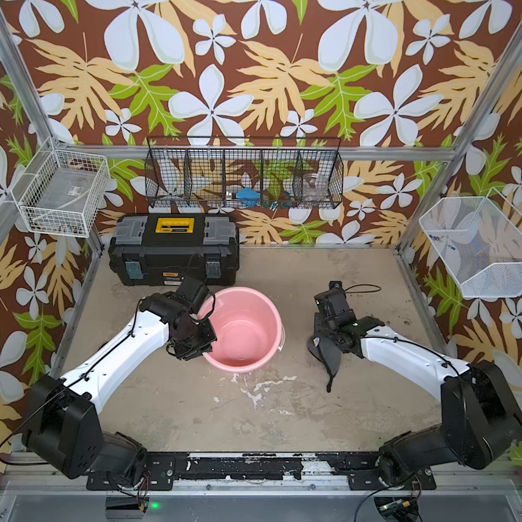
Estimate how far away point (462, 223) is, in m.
0.949
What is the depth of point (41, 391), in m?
0.425
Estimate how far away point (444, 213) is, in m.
1.036
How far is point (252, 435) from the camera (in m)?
0.816
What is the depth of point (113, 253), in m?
0.980
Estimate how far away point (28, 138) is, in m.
0.850
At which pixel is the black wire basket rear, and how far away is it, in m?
(224, 170), 0.988 m
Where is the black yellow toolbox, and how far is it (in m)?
(148, 249), 0.983 m
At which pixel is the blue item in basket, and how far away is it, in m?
(249, 197), 0.962 m
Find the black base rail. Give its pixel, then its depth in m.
(158, 472), 0.754 m
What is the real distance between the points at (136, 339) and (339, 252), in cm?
92.7
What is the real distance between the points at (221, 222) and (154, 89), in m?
0.417
